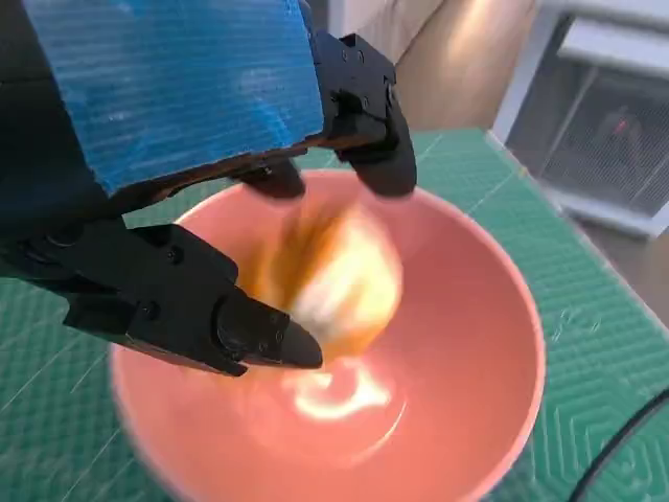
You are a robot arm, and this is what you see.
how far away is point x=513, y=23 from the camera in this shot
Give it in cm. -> 153.1 cm
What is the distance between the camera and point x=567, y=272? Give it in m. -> 0.352 m
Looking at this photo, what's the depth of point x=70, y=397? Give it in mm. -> 252 mm
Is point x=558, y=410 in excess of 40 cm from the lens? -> Nope
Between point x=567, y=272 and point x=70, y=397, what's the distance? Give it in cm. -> 38.6 cm
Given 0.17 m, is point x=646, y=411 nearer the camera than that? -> Nope
